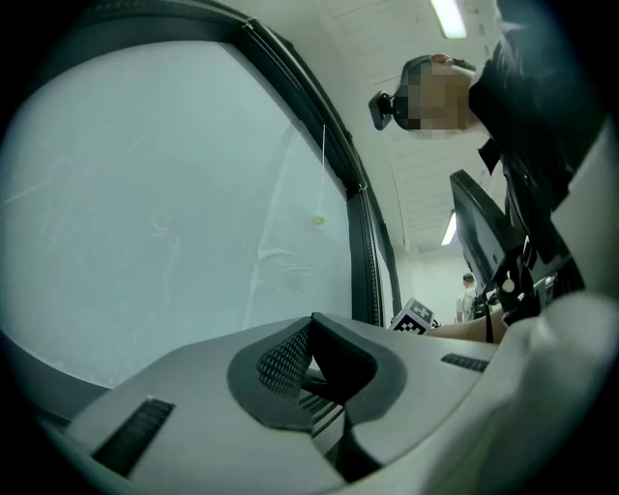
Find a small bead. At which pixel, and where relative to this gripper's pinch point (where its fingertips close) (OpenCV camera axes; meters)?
(318, 221), offset (0.013, -0.122, 0.277)

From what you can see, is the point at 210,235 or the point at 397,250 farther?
the point at 397,250

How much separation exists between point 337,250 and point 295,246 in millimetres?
207

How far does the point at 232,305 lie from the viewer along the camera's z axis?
152mm

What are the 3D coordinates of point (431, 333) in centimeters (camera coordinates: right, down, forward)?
(24.8, 17.6, 22.2)

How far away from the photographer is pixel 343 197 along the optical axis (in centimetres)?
66.8

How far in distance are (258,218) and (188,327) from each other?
0.557 feet

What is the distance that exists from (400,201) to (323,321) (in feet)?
7.86

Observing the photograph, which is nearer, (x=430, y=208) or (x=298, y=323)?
(x=298, y=323)

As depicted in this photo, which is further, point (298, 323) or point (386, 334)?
point (298, 323)

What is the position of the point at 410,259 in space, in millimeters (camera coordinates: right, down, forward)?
(2298, 286, 2986)

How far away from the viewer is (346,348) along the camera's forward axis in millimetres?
70

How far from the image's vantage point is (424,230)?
2505 millimetres

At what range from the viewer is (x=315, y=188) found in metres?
0.42

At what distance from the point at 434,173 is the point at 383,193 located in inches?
30.66

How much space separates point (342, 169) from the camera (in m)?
0.62

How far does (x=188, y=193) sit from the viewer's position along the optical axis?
0.425 feet

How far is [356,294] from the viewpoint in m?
0.48
